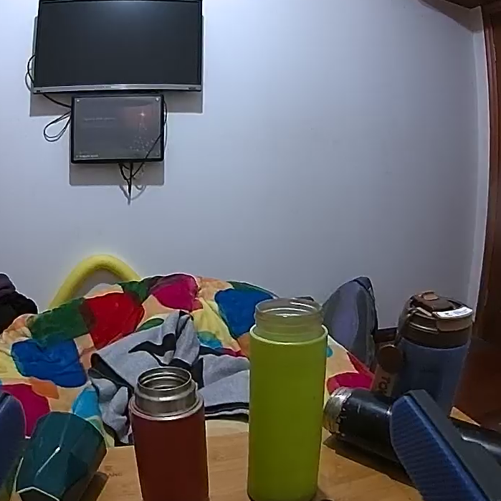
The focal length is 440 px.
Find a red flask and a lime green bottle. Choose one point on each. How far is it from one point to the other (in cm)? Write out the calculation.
Red flask: at (171, 441), depth ~ 32.3 cm
Lime green bottle: at (286, 406), depth ~ 32.8 cm
Gap across the image ~ 9.3 cm
Depth gap = 32.8 - 32.3 = 0.5 cm
Total distance = sqrt(gap across the image**2 + depth gap**2) = sqrt(9.3**2 + 0.5**2) = 9.3 cm
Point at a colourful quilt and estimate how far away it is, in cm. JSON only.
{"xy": [117, 317], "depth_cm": 98.8}
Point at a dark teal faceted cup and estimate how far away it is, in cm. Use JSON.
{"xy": [59, 470], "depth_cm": 33.1}
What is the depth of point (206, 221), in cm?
204.6
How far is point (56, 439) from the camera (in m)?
0.358
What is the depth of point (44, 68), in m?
1.679
